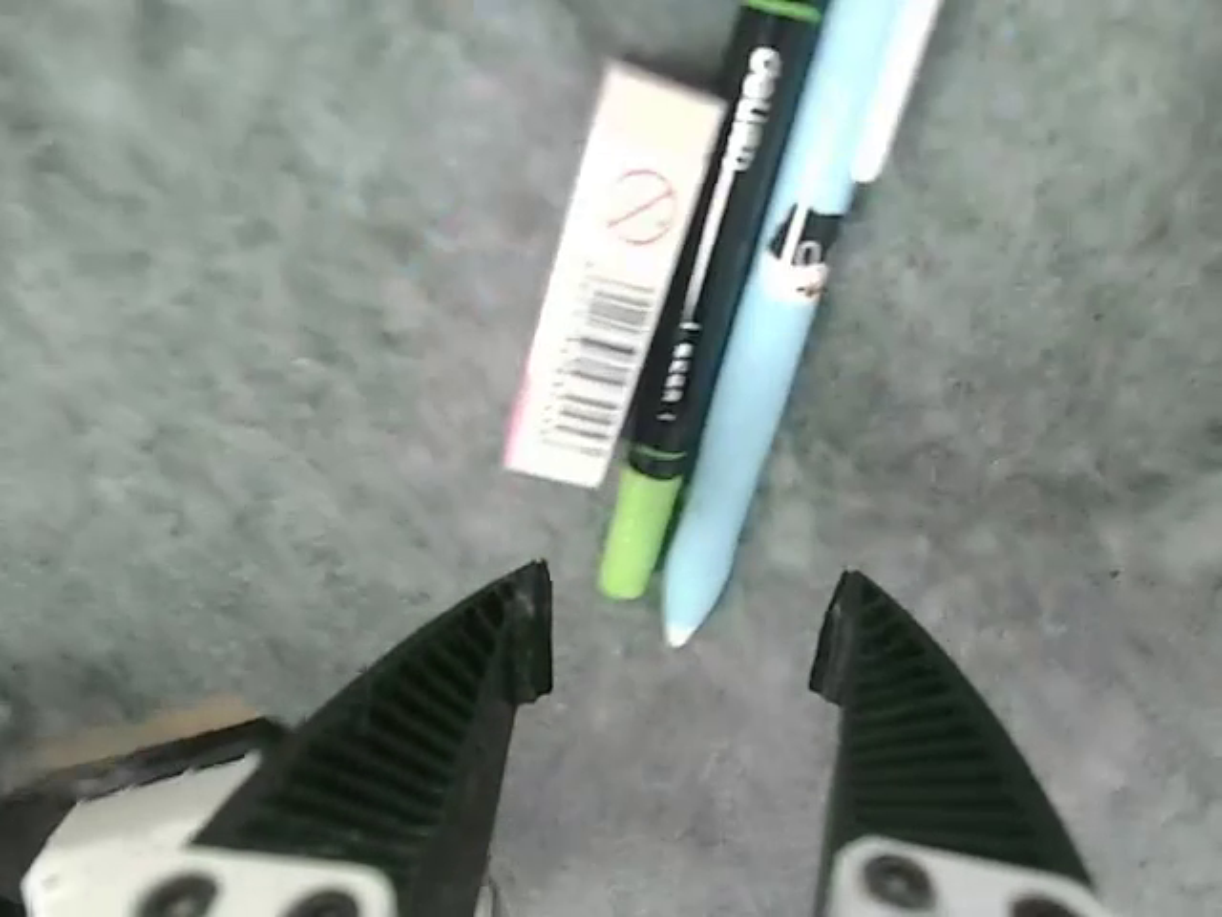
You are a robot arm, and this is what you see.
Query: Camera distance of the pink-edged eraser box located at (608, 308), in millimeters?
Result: About 121 mm
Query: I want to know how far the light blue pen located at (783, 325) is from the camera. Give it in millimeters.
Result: About 128 mm
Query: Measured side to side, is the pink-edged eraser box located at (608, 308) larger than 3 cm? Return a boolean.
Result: False
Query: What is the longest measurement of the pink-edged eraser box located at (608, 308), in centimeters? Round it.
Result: About 6 cm
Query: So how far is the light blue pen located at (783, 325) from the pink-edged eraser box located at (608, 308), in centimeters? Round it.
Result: About 3 cm
